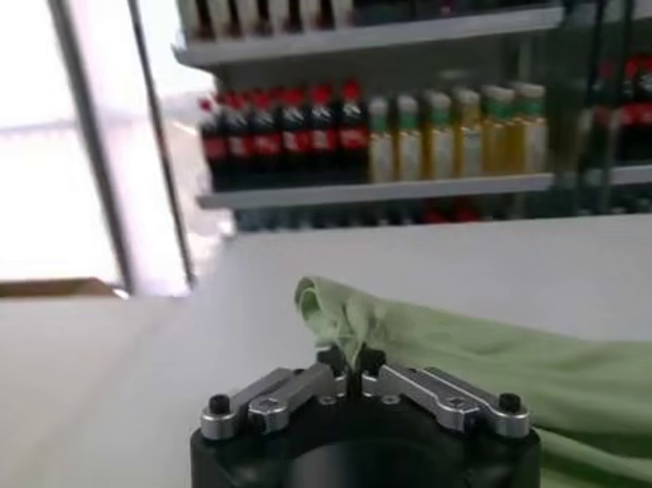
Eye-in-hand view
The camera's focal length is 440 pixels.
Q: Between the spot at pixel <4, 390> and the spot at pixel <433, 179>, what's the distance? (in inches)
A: 37.7 in
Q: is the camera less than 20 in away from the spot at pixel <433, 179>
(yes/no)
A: No
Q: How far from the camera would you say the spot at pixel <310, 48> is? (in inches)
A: 40.5 in
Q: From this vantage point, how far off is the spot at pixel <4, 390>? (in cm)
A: 33.7 cm
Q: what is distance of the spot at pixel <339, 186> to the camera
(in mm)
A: 1098 mm
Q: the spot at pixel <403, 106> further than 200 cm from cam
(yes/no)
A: No
